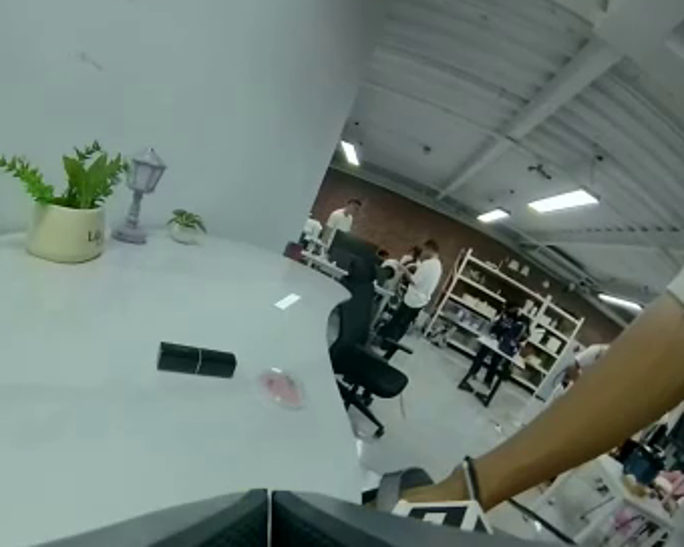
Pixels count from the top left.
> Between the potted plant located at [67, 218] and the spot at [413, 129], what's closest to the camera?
The potted plant located at [67, 218]
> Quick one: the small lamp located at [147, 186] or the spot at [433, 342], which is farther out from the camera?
The spot at [433, 342]
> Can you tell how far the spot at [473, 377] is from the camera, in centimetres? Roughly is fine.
483 centimetres
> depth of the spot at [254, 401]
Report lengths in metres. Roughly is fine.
0.25 metres
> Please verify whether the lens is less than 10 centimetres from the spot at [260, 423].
No
